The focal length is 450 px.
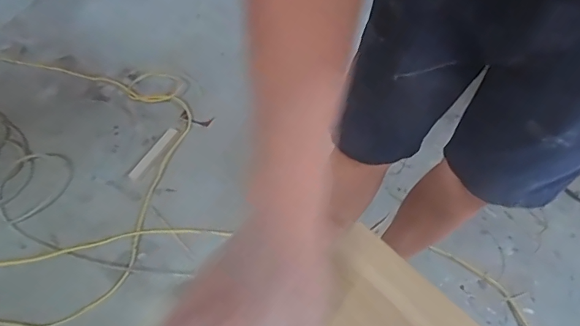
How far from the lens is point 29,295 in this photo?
1.002 metres

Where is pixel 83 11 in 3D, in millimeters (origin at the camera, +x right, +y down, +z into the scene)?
(-758, -556, 1639)

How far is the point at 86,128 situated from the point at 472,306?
46.25 inches

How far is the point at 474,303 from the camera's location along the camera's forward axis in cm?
109.2

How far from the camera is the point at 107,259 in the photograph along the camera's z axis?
3.544ft

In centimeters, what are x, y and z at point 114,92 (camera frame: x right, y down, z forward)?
(-57.2, -23.0, 144.6)

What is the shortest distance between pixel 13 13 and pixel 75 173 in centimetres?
82.5

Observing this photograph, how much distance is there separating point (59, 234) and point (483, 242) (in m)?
1.105

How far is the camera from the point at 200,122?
1388 mm

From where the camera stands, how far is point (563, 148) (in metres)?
0.566

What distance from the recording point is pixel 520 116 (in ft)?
1.803

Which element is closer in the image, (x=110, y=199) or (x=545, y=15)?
(x=545, y=15)

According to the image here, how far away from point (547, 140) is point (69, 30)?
157.9 centimetres

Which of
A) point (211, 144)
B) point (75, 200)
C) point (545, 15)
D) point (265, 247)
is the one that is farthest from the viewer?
point (211, 144)

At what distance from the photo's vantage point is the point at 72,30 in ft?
5.220

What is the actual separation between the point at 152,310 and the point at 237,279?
79.9 cm

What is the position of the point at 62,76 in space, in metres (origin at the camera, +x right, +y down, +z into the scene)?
(-0.760, -0.287, 1.485)

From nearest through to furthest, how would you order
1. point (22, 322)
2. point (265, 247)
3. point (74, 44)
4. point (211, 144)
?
point (265, 247) → point (22, 322) → point (211, 144) → point (74, 44)

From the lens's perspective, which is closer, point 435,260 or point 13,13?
point 435,260

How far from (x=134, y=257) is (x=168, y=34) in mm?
936

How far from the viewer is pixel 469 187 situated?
678 mm

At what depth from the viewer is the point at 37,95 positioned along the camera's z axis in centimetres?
142.5

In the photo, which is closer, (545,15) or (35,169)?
(545,15)
